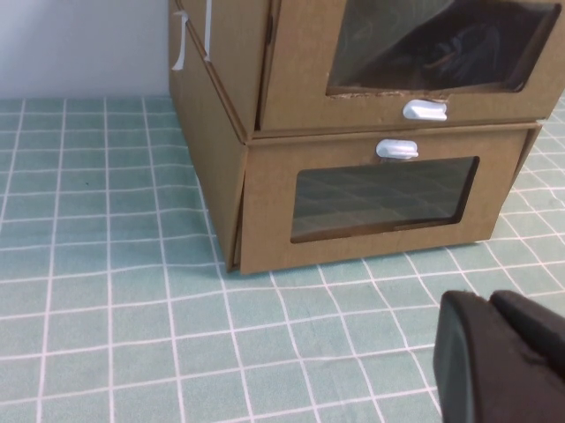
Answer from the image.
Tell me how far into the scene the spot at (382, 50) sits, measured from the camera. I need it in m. About 0.39 m.
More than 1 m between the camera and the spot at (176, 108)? No.
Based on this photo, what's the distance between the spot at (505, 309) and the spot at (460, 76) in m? About 0.36 m.
